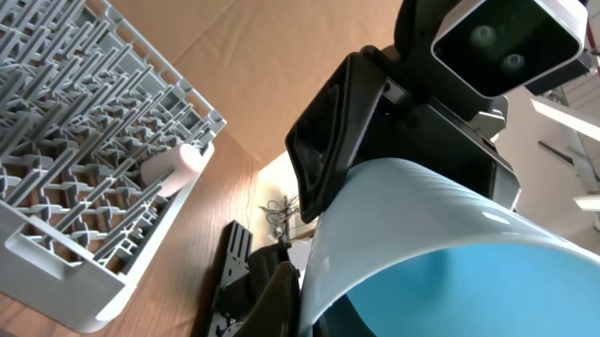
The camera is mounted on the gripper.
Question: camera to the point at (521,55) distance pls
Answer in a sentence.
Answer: From the lens, the point at (521,55) is about 12.9 centimeters away.

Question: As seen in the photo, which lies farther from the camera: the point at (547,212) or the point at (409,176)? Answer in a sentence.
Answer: Of the point at (547,212) and the point at (409,176), the camera is farther from the point at (547,212).

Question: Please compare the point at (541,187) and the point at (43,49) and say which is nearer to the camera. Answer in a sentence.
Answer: The nearer to the camera, of the point at (541,187) and the point at (43,49), is the point at (43,49).

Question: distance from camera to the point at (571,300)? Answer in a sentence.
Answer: From where the picture was taken, the point at (571,300) is about 7.9 centimeters away.

